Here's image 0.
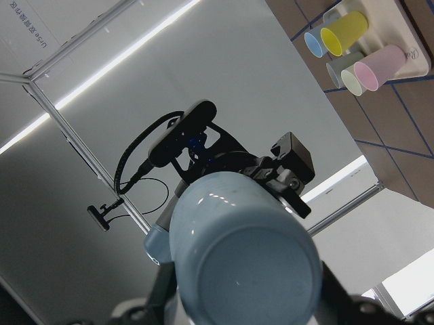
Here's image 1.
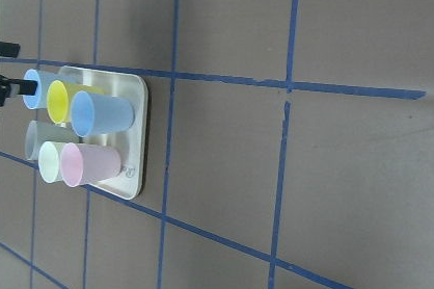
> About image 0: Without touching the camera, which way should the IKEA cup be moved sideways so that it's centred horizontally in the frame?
left
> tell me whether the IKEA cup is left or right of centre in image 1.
left
